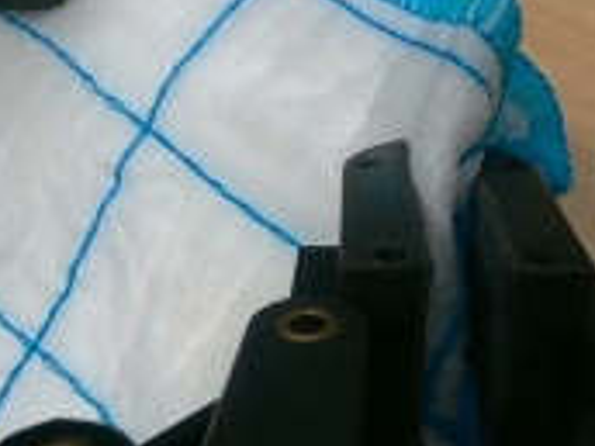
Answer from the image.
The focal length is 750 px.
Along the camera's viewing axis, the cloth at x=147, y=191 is 0.122 metres out.
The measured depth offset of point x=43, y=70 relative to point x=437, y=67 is 0.032 metres.
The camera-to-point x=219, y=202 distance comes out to 0.115 metres.
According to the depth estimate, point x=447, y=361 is 0.091 metres from the camera.
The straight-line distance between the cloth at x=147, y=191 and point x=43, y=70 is 0.032 metres.
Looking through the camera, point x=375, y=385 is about 0.078 metres away.
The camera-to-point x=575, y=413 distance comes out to 0.077 metres.
